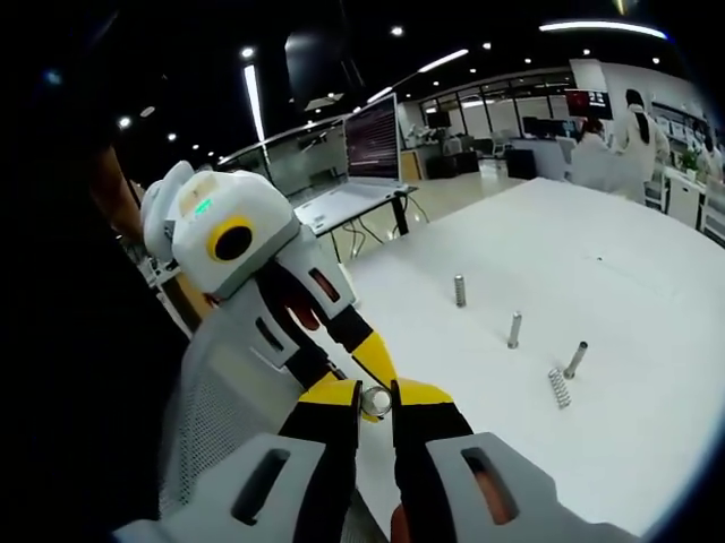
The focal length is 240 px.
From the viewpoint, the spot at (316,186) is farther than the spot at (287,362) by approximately 551.7 centimetres.
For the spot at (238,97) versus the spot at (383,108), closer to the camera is the spot at (383,108).
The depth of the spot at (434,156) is 463.5 centimetres.
